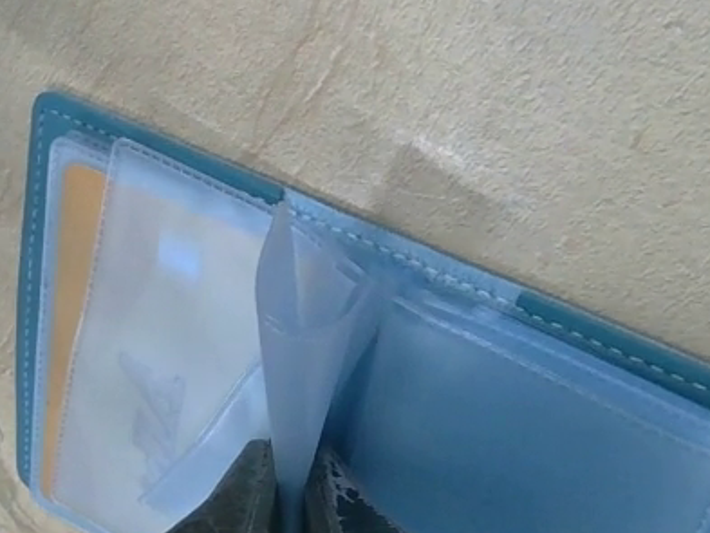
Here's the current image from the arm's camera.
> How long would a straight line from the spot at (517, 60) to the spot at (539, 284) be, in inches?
approx. 1.3 in
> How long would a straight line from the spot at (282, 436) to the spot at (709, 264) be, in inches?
approx. 2.9 in
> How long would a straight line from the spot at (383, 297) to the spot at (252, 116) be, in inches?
approx. 1.5 in
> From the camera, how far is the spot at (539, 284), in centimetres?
approx. 12.3 cm
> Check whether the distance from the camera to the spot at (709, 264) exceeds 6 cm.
yes
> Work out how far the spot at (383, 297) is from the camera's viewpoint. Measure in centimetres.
approx. 13.1 cm
